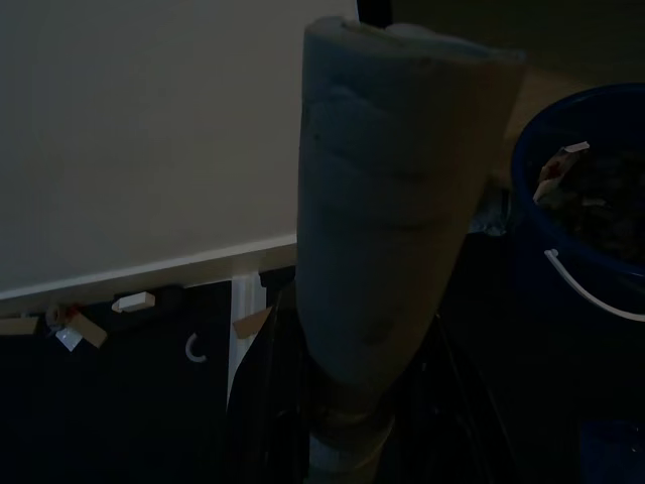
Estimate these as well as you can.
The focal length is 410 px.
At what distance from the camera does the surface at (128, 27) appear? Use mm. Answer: Somewhere near 344 mm.
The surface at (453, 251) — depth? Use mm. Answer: About 60 mm.
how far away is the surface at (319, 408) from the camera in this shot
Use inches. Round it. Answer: Its depth is about 3 in.
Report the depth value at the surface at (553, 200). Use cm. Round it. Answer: The camera is 50 cm from the surface at (553, 200).
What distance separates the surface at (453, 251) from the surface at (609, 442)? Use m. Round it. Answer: That's roughly 0.56 m.
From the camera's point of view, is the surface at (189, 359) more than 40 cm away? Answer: yes
